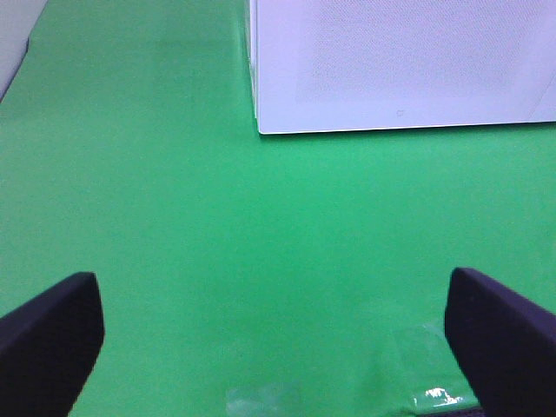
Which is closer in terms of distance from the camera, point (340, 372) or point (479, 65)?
point (340, 372)

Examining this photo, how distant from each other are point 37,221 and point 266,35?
31.6 cm

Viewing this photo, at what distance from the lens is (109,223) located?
466 millimetres

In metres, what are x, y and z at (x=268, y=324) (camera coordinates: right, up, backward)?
(-0.007, -0.122, -0.388)

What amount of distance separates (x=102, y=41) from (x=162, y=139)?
0.294 m

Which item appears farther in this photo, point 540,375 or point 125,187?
point 125,187

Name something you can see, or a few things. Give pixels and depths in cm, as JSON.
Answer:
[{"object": "microwave", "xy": [400, 65], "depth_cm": 50.4}]

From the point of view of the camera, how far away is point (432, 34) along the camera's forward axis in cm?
47.9

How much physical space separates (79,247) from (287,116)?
280 mm

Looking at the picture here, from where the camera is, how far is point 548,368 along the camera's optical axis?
0.268 ft

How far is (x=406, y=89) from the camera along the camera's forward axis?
0.529m

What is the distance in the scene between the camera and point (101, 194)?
1.626 ft

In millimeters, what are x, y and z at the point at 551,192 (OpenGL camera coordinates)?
(324, -3, -510)

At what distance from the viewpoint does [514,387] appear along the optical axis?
0.093 m

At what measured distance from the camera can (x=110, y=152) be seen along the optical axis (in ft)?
1.789

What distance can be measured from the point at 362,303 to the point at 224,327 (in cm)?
13.0

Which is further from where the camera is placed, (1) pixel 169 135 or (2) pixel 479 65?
(1) pixel 169 135

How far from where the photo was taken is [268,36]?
17.81 inches
